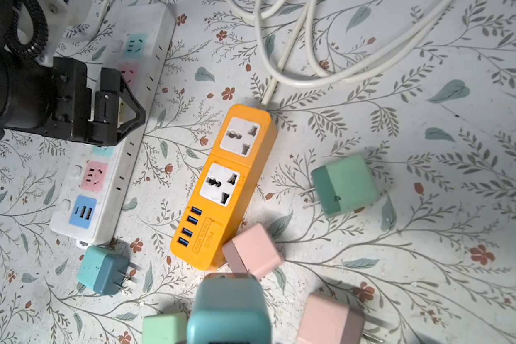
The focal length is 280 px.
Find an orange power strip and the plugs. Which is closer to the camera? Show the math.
Orange power strip: pixel (227, 186), depth ≈ 27.4 cm
Plugs: pixel (329, 328), depth ≈ 22.0 cm
Compare the depths: 22.0 < 27.4
Answer: plugs
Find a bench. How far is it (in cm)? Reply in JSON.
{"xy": [450, 215], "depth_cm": 23.1}
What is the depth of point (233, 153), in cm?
28.0
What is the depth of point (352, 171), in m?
0.240
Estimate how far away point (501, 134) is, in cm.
23.1
